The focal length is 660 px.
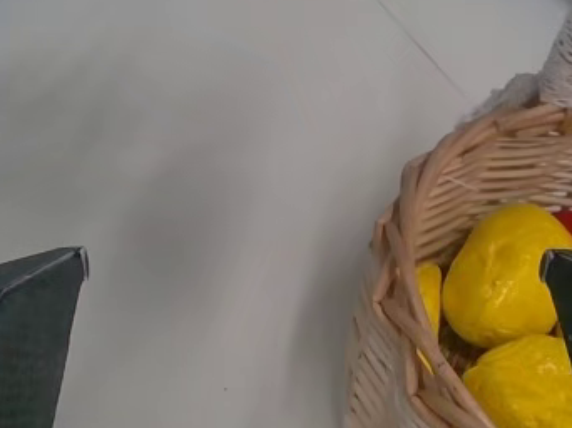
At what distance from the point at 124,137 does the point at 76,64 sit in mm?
85

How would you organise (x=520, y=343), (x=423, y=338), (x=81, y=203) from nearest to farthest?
(x=423, y=338), (x=520, y=343), (x=81, y=203)

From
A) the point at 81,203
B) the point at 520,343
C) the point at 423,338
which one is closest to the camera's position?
the point at 423,338

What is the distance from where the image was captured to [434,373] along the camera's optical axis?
171 mm

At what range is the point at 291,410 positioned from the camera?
28.0 centimetres

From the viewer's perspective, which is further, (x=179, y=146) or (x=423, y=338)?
(x=179, y=146)

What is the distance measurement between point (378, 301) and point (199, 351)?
129 millimetres

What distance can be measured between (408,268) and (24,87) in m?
0.325

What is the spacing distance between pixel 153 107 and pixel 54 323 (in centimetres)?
34.4

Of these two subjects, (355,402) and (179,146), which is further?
(179,146)

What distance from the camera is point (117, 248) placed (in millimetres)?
335

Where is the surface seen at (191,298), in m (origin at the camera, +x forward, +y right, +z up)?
(0.317, -0.046, -0.041)

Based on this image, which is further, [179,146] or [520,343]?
[179,146]

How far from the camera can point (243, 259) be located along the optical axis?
0.336 metres

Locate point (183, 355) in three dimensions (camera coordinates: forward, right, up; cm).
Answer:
(29.5, -4.6, -6.3)

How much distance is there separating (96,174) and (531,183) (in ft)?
0.753

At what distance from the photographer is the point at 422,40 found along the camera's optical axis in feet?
1.651

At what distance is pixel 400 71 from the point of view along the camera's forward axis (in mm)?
472

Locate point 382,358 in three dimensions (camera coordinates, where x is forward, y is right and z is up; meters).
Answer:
(0.204, 0.029, -0.044)

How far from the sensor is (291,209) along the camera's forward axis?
364mm

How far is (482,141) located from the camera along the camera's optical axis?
10.11 inches

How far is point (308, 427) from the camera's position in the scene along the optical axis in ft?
0.901

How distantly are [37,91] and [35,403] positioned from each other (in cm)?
37.8
